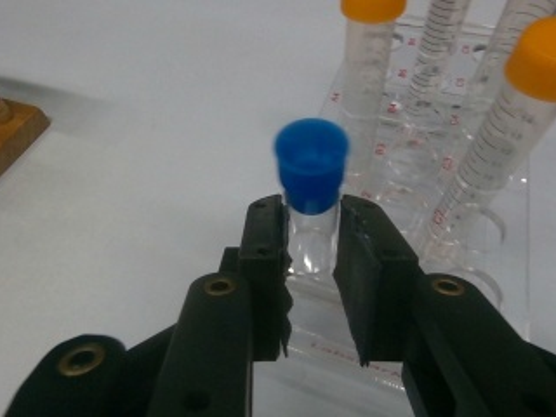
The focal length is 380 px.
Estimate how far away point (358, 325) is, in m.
0.083
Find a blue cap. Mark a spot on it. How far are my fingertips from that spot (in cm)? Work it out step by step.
Where the fingertips would meet: at (303, 230), depth ≈ 11.2 cm
Blue cap: at (311, 143), depth ≈ 7.7 cm
Ahead = object depth − fingertip depth = 7.7 − 11.2 = -3.5 cm
Right of the fingertips ≈ -0.1 cm
Down from the fingertips ≈ -2.0 cm
Total distance = √(ahead² + right² + down²) = √((-3.5)² + (-0.1)² + (-2.0)²) = 4.0 cm
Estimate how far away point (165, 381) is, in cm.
5.0
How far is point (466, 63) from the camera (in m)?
0.271
